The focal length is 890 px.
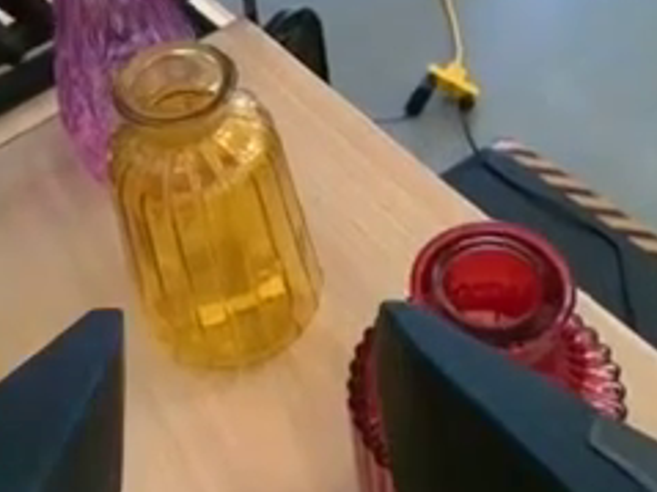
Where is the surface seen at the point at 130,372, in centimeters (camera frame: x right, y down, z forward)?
(-7.2, 4.6, 31.8)

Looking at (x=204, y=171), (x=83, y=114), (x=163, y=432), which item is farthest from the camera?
(x=83, y=114)

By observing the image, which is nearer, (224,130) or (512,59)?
(224,130)

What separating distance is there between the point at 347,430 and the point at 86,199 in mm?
153

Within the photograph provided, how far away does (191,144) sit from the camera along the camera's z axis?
0.254 m

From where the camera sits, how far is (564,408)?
0.272 feet

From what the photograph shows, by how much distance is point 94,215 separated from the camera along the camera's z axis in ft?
1.203

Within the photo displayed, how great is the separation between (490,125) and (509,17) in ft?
1.090

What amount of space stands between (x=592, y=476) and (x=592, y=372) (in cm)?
14.0

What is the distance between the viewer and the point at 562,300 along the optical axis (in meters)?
0.176

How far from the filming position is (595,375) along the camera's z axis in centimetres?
20.6

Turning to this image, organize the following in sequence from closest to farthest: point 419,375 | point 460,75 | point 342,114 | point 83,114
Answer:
point 419,375 → point 83,114 → point 342,114 → point 460,75

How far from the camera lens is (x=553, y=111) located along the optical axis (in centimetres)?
179.4

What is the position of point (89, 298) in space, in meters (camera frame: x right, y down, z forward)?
(-0.094, 0.021, 0.340)

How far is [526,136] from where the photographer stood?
5.764ft

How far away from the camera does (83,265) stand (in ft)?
1.152

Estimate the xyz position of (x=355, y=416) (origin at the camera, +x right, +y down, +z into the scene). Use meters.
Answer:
(0.005, 0.042, 0.227)

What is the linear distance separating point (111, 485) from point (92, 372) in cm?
1.4

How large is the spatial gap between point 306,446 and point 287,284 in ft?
0.173

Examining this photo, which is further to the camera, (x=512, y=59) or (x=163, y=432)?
(x=512, y=59)

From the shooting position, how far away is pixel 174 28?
0.344 meters

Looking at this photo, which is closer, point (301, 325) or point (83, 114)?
point (301, 325)

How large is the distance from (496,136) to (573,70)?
24.0 cm
